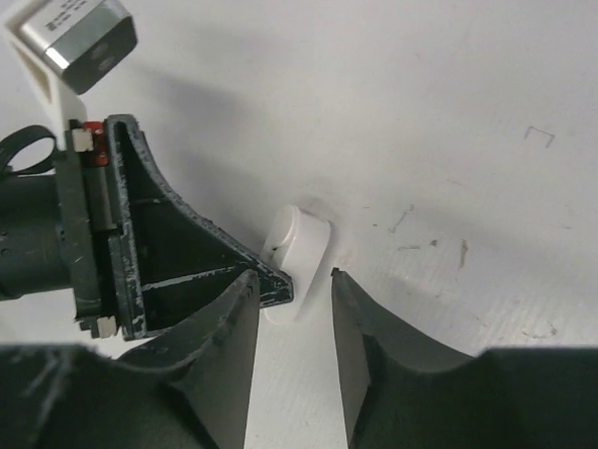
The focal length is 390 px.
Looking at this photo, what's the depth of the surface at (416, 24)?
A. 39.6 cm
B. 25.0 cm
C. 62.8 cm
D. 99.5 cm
B. 25.0 cm
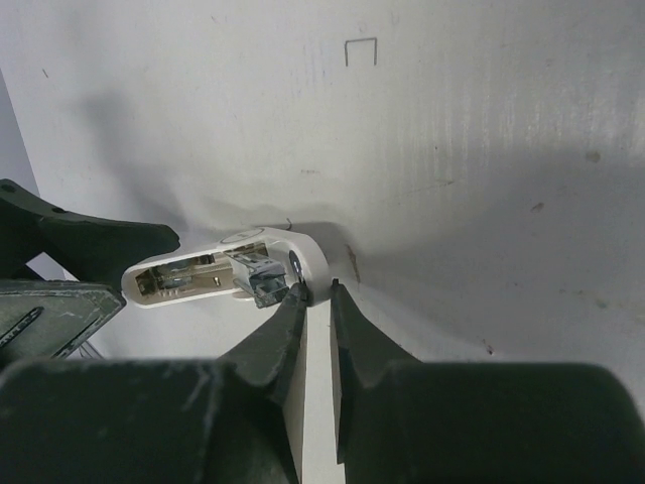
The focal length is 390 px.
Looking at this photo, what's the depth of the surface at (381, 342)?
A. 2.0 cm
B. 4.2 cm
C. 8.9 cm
C. 8.9 cm
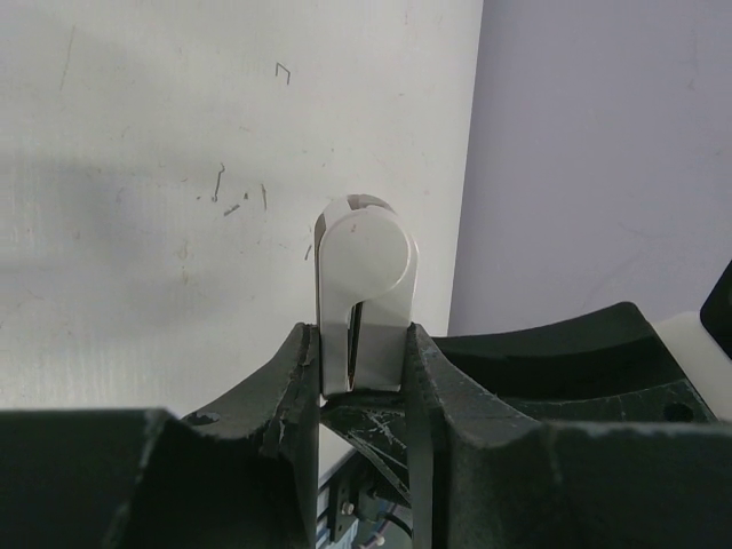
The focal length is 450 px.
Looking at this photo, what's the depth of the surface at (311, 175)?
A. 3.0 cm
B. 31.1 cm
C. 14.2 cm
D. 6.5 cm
B. 31.1 cm
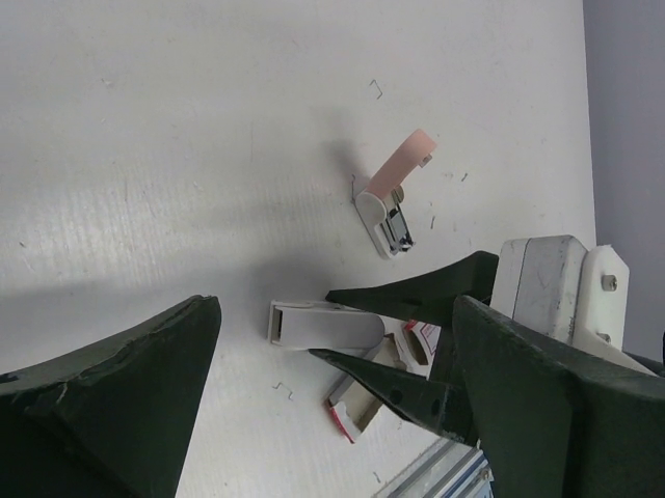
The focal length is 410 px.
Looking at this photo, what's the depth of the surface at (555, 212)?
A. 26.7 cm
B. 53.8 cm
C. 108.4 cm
B. 53.8 cm
